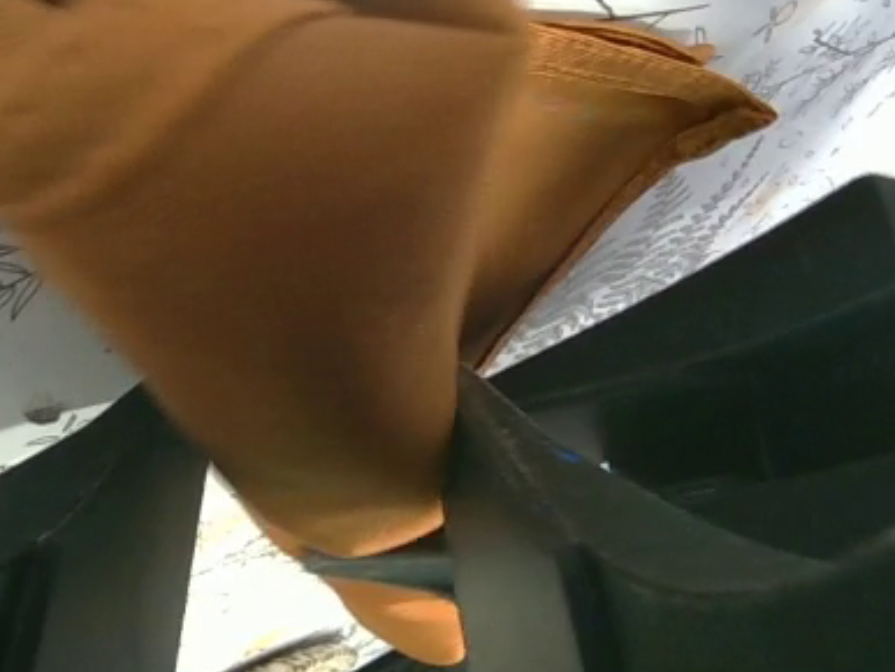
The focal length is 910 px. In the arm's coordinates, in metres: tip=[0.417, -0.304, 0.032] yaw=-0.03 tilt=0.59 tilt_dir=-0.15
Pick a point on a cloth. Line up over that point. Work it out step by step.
Cloth: pixel (279, 130)
Going straight down, the gripper lands at: (316, 377)
Gap right in the image: about -0.011 m
Gap up in the image: about 0.074 m
Image right, in the arm's axes = (cos(yaw), sin(yaw)) = (cos(-0.03), sin(-0.03)) = (1.000, -0.030)
Image up, in the arm's axes = (-sin(yaw), cos(yaw)) = (0.030, 1.000)
Move = gap right * image right + gap up * image up = -0.011 * (1.000, -0.030) + 0.074 * (0.030, 1.000) = (-0.009, 0.074) m
Goal = tip + move = (0.417, -0.304) + (-0.009, 0.074) = (0.408, -0.230) m
Distance to move = sqrt((-0.009)^2 + 0.074^2) = 0.075 m
Lined up to begin with (within 0.02 m)? 0.075 >= 0.02, so no
